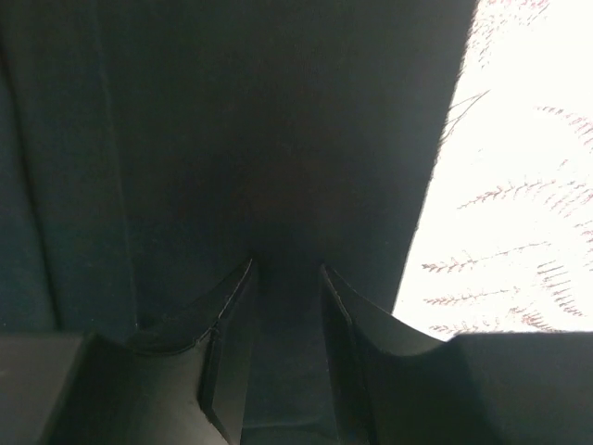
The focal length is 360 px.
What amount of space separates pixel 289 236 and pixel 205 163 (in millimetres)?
44

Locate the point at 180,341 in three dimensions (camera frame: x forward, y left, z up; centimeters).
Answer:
(7.0, 2.1, -2.2)

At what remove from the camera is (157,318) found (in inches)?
6.42

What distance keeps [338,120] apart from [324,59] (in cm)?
2.0

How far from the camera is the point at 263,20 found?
11.1cm

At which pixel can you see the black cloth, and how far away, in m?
(233,121), 0.126 m

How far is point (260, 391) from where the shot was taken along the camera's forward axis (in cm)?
18.8

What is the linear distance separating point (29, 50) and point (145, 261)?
8.2cm

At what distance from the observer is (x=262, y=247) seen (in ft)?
0.493

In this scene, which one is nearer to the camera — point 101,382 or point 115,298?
point 101,382

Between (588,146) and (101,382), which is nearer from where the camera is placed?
(101,382)

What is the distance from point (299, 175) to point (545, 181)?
9.6 centimetres

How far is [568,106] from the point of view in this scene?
0.127 m

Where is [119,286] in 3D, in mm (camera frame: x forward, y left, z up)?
(155, 73, -26)

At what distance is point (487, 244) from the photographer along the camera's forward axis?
15.3 centimetres

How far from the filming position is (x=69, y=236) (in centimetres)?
14.4

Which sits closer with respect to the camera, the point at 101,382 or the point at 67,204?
the point at 101,382

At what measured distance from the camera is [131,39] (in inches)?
4.44
